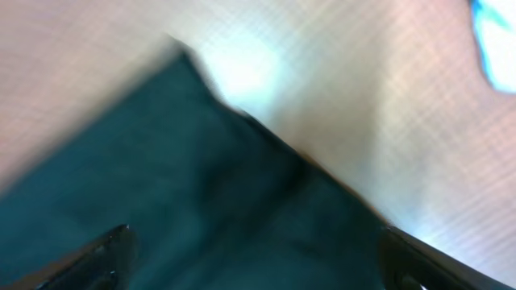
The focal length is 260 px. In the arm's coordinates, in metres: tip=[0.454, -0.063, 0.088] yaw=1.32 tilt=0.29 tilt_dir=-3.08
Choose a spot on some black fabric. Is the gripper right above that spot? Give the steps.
Black fabric: at (176, 169)
Going straight down, the gripper lands at: (268, 172)
Offset right in the image ≈ -0.069 m
Offset up in the image ≈ 0.000 m
Image right, in the arm's axes = (cos(yaw), sin(yaw)) = (cos(1.32), sin(1.32)) = (0.248, 0.969)
Image up, in the arm's axes = (-sin(yaw), cos(yaw)) = (-0.969, 0.248)
Move = offset right * image right + offset up * image up = -0.069 * (0.248, 0.969) + 0.000 * (-0.969, 0.248) = (-0.017, -0.067) m
Target = tip + move = (0.454, -0.063) + (-0.017, -0.067) = (0.437, -0.130) m
Distance to move = sqrt((-0.017)^2 + (-0.067)^2) = 0.069 m
Lined up (within 0.02 m)? 0.069 >= 0.02, so no
